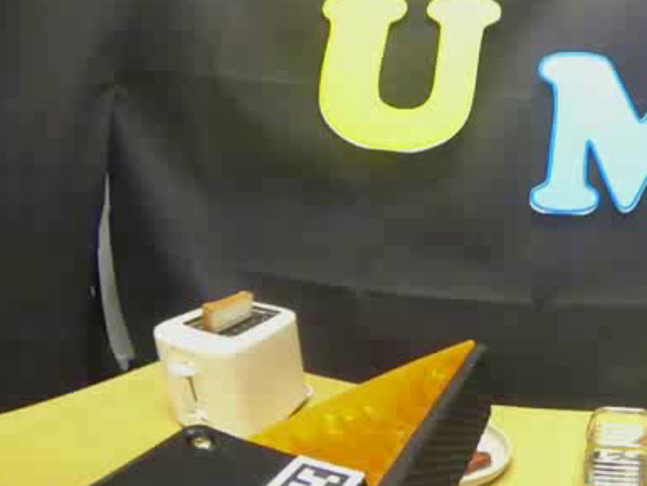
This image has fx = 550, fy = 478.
the white toaster near (231, 367) observed depth: 65.0 cm
pixel (326, 459) camera range: 10.4 cm
measured depth of pixel (320, 207): 97.1 cm
pixel (189, 128) distance from viewpoint: 112.6 cm
deeper of pixel (363, 167) and pixel (210, 279): pixel (210, 279)
